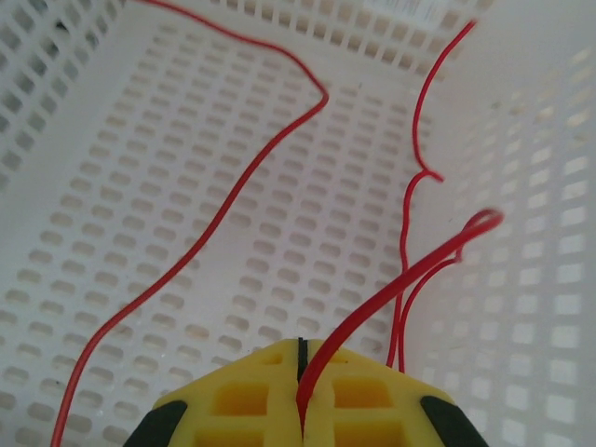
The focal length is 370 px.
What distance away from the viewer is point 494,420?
0.121 meters

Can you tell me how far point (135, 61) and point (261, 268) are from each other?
0.133 meters

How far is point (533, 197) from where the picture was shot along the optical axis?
5.51 inches

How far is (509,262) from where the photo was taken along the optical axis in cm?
13.9

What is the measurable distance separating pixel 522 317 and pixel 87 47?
0.229 meters

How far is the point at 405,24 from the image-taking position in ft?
0.620

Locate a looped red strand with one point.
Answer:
[400, 285]

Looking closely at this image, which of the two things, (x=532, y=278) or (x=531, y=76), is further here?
(x=531, y=76)

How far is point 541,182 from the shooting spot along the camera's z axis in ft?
0.457

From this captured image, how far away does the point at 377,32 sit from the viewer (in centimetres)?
19.6

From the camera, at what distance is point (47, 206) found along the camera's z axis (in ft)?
0.559

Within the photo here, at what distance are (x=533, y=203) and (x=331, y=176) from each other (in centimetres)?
9.2

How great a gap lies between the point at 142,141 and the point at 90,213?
0.044 m

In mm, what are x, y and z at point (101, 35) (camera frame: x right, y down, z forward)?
(-103, -98, 191)

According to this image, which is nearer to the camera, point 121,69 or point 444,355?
point 444,355

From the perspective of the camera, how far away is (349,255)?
0.182 metres

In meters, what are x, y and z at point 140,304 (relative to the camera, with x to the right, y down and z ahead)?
(-0.071, 0.037, 0.162)
